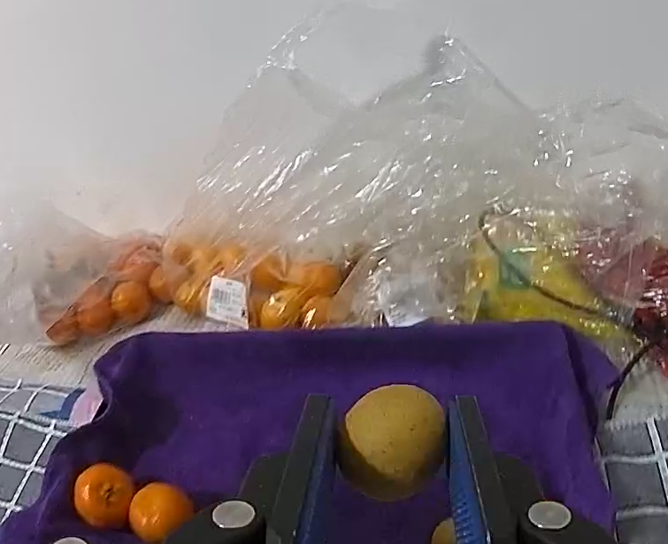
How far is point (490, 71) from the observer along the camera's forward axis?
1.324ft

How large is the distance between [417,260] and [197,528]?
343 millimetres

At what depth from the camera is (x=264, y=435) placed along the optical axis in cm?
36.5

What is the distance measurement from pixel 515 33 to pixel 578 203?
0.151m

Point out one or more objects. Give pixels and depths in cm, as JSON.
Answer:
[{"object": "dull yellow-green fruit", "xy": [391, 439], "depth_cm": 10.9}]

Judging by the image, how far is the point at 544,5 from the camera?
1.197ft

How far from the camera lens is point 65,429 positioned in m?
0.407

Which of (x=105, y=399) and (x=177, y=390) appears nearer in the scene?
(x=105, y=399)

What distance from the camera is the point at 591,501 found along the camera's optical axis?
0.237m

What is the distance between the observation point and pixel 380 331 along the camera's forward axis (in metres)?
0.383

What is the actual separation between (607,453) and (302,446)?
0.269 metres

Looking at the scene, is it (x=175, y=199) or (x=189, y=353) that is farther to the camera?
(x=175, y=199)

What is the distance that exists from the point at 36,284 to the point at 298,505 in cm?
40.0

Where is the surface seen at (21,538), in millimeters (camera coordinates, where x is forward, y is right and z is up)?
(278, -205, -168)

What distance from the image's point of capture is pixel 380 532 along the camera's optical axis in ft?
0.944

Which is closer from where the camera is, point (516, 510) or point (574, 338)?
point (516, 510)

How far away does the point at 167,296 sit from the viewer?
0.521 metres

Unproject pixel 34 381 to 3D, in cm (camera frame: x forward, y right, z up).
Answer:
(46.4, -29.1, -10.4)
